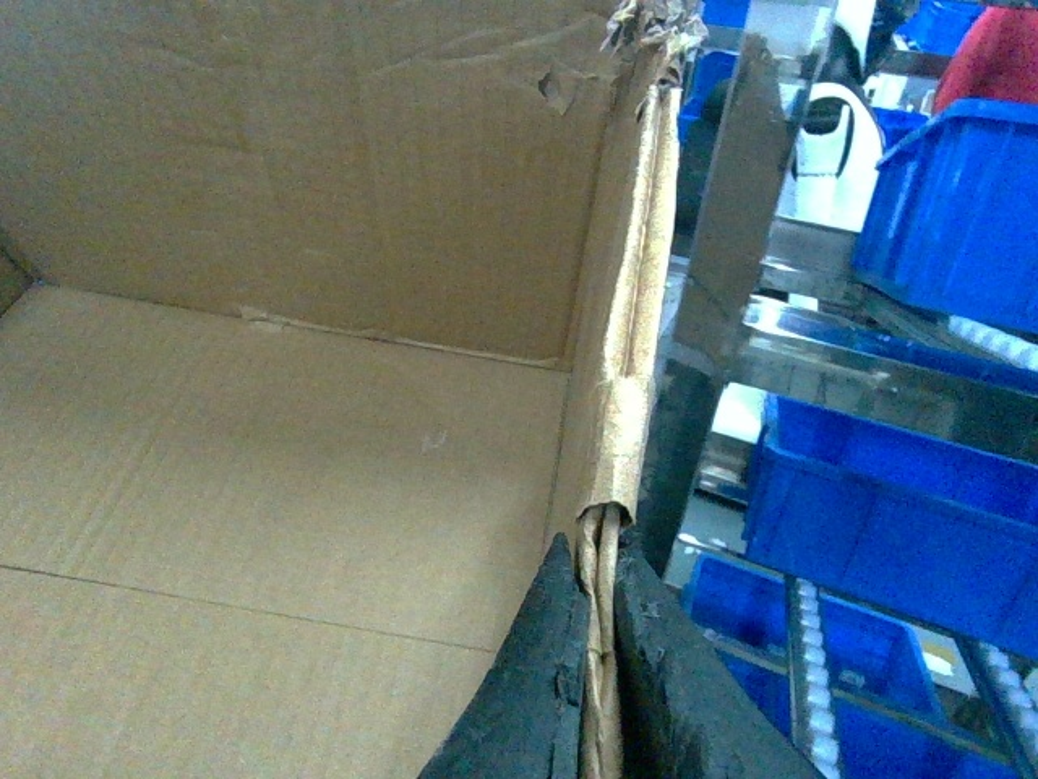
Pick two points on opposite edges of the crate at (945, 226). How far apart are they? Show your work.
True size: about 17.7 cm
Opposite edges: (945, 112), (945, 312)
Size in pixels = 312 - 112 = 200 px
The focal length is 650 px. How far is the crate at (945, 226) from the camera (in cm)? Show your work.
Distance = focal length * true size / size in pixels = 650 * 17.7 / 200 = 57.5 cm
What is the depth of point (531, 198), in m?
0.246
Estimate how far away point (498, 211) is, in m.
0.254
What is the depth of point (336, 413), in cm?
31.2
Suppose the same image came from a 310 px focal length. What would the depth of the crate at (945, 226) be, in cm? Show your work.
Distance = focal length * true size / size in pixels = 310 * 17.7 / 200 = 27.4 cm
